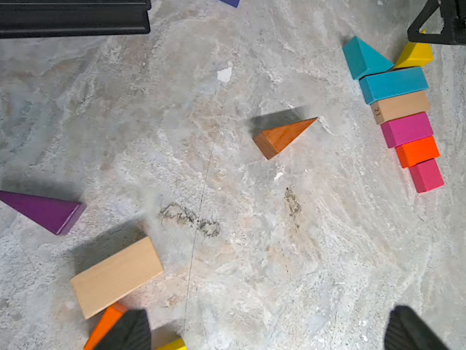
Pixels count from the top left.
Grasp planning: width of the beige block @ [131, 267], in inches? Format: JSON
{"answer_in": 1.1}
